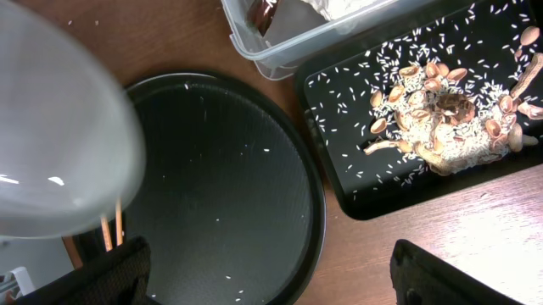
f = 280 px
How far to go forward till I'm level with the shallow black tray at [366, 202]? I need it in centimeters. Tell me briefly. Answer: Approx. 20.6 centimeters.
Q: lateral offset of the shallow black tray at [366, 202] from the end effector's fingertips. I need it in centimeters. Tell me briefly. Answer: 11.7 centimeters right, roughly.
